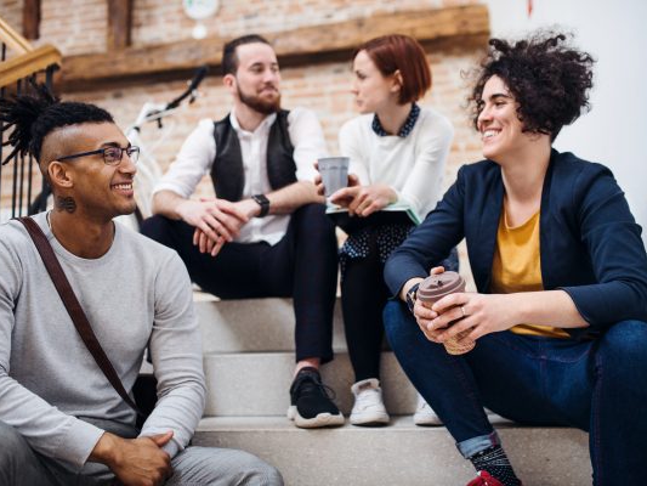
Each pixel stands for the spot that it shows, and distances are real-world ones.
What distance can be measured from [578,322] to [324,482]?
29.3 inches

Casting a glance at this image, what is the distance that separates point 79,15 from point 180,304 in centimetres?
440

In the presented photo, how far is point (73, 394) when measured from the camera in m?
1.15

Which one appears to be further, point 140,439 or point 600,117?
point 600,117

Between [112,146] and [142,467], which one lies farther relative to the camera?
[112,146]

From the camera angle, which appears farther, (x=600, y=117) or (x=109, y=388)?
(x=600, y=117)

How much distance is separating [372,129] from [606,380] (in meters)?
1.29

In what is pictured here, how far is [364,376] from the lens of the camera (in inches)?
60.5

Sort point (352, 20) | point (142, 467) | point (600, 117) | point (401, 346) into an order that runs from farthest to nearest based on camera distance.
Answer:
point (352, 20)
point (600, 117)
point (401, 346)
point (142, 467)

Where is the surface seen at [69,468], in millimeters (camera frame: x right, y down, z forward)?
(-508, 451, 1058)

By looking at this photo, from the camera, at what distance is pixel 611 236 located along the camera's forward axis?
3.65ft

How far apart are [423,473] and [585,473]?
1.28 feet

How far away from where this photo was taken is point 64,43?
4671mm

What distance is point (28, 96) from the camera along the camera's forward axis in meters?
1.31

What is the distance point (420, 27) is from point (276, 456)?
3494 mm

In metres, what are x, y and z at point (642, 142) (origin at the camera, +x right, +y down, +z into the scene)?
(0.91, -0.28, 1.53)

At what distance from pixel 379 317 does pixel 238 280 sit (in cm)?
56

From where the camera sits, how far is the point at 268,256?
186 centimetres

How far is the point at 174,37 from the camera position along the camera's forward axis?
179 inches

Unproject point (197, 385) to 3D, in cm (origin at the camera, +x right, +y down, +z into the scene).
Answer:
(-30, 34, 127)

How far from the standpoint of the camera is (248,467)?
1.10 meters

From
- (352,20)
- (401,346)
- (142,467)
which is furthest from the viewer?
(352,20)

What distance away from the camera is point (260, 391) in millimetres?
1671
